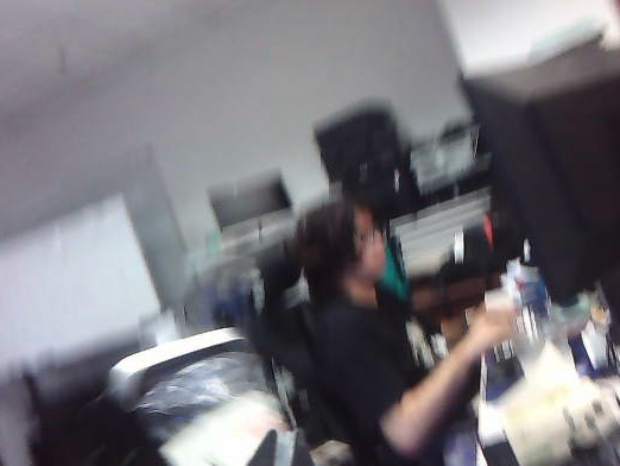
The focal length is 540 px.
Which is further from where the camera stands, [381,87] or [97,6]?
[381,87]

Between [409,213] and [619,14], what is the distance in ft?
4.866

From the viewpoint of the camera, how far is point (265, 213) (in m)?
3.496

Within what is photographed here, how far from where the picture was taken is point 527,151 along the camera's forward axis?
2.474 ft

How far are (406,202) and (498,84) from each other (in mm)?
2416

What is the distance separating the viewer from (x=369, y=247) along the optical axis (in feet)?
4.735

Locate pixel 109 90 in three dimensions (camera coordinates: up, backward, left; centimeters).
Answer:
(95.8, -371.2, 134.7)

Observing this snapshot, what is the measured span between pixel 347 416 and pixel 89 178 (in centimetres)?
307.2

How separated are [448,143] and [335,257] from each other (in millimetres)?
1880

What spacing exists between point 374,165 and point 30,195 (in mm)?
2472

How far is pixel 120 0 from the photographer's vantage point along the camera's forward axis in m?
2.883

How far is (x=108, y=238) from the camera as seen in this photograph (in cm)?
372.1

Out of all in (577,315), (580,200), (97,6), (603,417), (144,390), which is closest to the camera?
(144,390)

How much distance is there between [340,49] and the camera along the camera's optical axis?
3.268m

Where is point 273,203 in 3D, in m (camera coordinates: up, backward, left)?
(0.188, -3.480, 0.232)

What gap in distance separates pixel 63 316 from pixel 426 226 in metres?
2.546

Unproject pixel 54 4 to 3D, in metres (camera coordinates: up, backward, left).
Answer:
(1.139, -2.745, 1.272)

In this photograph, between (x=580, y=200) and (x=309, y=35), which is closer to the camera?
(x=580, y=200)

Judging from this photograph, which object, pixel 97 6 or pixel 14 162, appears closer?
pixel 97 6

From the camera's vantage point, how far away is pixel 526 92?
2.494 ft

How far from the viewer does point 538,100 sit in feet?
2.494

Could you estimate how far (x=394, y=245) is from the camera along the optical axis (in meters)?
2.870

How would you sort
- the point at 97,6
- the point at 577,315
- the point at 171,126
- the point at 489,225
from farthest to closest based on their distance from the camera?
the point at 171,126, the point at 97,6, the point at 489,225, the point at 577,315
